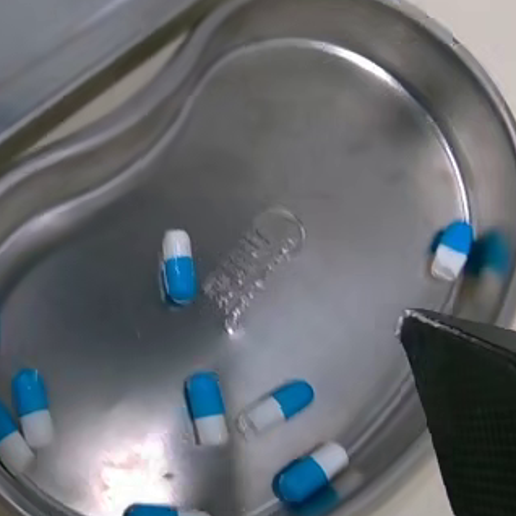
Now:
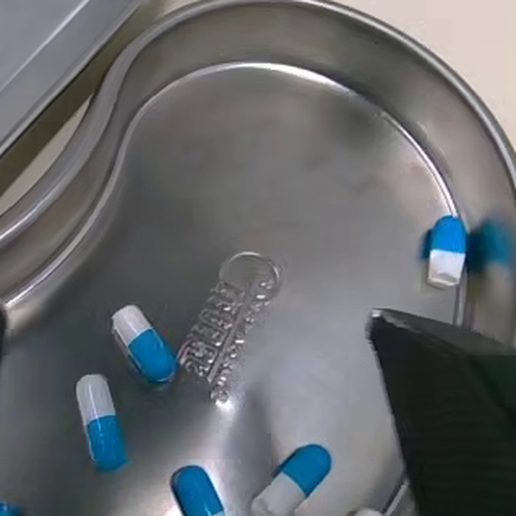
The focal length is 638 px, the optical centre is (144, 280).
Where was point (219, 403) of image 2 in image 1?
[231, 330]
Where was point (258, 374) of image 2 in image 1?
[268, 314]
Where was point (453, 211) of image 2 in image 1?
[466, 218]
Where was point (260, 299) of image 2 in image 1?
[283, 253]
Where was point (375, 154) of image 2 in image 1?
[412, 153]
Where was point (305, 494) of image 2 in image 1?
[286, 419]
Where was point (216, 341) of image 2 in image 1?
[239, 279]
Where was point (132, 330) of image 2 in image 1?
[176, 251]
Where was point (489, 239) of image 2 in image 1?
[491, 248]
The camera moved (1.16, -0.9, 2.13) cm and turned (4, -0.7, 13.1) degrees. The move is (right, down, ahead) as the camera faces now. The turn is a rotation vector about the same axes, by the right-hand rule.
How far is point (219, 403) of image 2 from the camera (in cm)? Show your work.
Same point in image 1: (231, 330)
Lens distortion: small
Without the rotation = (231, 330) rotated by (-4, 0.7, -13.1) degrees = (254, 353)
Disparity in y = 353 - 403 = -50 px
Pixels from centre = 353 - 280 = 73 px
Depth = (focal length * move down - pixels from centre * move ahead) / disparity = (638 * (-0.9) - 73 * 2.13) / (-50) = (-574.2 - 155.49) / (-50) = -729.69 / (-50) = 14.6 cm
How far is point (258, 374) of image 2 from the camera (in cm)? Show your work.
Same point in image 1: (268, 314)
Lens distortion: small
Without the rotation = (268, 314) rotated by (-4, 0.7, -13.1) degrees = (286, 328)
Disparity in y = 328 - 374 = -46 px
Pixels from centre = 328 - 280 = 48 px
Depth = (focal length * move down - pixels from centre * move ahead) / disparity = (638 * (-0.9) - 48 * 2.13) / (-46) = (-574.2 - 102.24) / (-46) = -676.44 / (-46) = 14.7 cm
